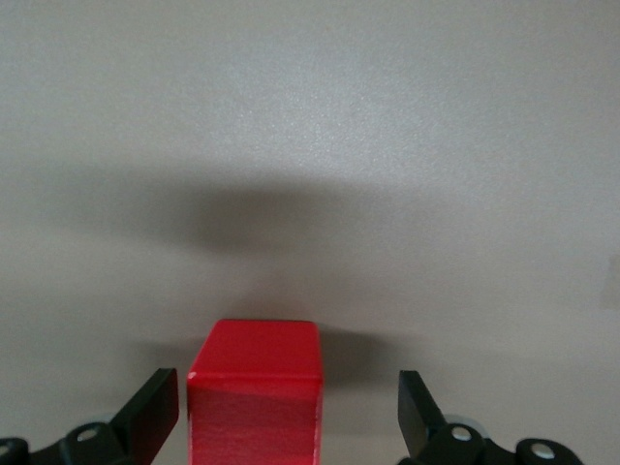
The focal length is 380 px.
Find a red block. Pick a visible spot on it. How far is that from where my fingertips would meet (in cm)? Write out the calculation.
Where the fingertips would meet: at (289, 378), depth ~ 16.4 cm
Red block: at (255, 378), depth ~ 13.4 cm
Forward = object depth - fingertip depth = 13.4 - 16.4 = -3.0 cm
Right of the fingertips ~ -1.0 cm
Down from the fingertips ~ -1.1 cm
Distance = sqrt(forward**2 + right**2 + down**2) = sqrt((-3.0)**2 + (-1.0)**2 + (-1.1)**2) = 3.3 cm
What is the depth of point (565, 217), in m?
0.178
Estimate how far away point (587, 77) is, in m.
0.166
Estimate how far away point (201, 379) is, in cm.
13.3
